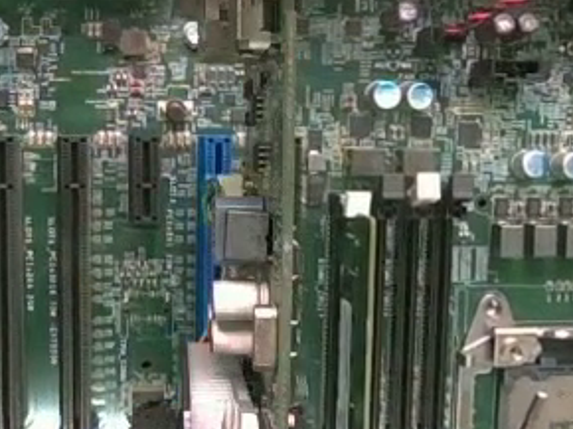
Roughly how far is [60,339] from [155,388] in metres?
0.033

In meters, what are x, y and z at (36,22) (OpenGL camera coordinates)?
(-0.072, 0.056, -0.217)

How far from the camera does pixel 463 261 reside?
0.251 m

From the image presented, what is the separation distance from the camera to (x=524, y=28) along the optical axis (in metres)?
0.234

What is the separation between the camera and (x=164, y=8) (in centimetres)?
22.4

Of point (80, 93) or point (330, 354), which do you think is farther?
point (330, 354)

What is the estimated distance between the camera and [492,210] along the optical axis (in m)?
0.251

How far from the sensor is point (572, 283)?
0.848ft

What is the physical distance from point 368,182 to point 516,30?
0.061 m

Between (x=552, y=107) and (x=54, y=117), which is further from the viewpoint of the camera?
(x=552, y=107)

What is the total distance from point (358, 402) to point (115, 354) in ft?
0.250

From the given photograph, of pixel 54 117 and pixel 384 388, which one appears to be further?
pixel 384 388

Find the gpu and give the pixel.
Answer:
(253, 311)

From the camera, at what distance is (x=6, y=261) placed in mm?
219

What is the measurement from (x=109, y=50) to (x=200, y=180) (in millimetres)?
47

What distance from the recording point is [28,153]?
220 millimetres

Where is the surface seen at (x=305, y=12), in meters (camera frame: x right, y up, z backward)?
(0.005, 0.060, -0.233)

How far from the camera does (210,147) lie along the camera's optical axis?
0.223 m
